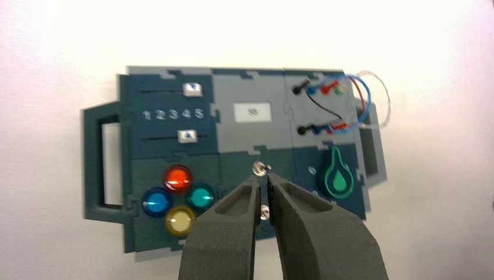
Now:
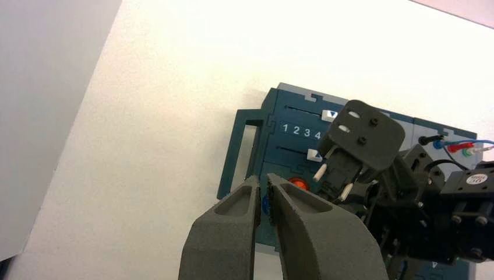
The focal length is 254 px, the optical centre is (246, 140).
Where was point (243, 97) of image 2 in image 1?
[106, 93]
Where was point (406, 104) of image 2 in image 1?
[284, 57]
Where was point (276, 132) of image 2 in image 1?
[138, 123]
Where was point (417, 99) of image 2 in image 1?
[293, 50]
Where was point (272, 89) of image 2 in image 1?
[119, 76]
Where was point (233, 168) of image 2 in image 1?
[97, 177]
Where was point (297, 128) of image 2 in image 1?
[160, 111]
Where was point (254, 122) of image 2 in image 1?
[108, 119]
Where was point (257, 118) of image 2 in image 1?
[110, 114]
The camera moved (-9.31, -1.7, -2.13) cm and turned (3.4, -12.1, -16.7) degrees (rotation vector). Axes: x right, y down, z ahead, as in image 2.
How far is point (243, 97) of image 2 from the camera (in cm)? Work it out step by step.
Match in image 1: (106, 93)
Lens distortion: small
Corrected for the turn = (106, 93) rotated by (-3.4, 12.1, 16.7) degrees = (185, 84)
Shift in x = 185 - 243 = -58 px
Pixels from centre = 185 - 246 = -61 px
Depth = (focal length × move right - pixels from centre × move ahead) / shift = (254 × (-9.31) - (-61) × (-2.13)) / (-58) = (-2364.74 - 129.93) / (-58) = -2494.67 / (-58) = 43.0 cm
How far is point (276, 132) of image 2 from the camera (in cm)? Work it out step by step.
Match in image 1: (138, 123)
Lens distortion: small
Corrected for the turn = (138, 123) rotated by (-3.4, 12.1, 16.7) degrees = (203, 118)
Shift in x = 203 - 276 = -73 px
Pixels from centre = 203 - 246 = -43 px
Depth = (focal length × move right - pixels from centre × move ahead) / shift = (254 × (-9.31) - (-43) × (-2.13)) / (-73) = (-2364.74 - 91.59) / (-73) = -2456.33 / (-73) = 33.6 cm
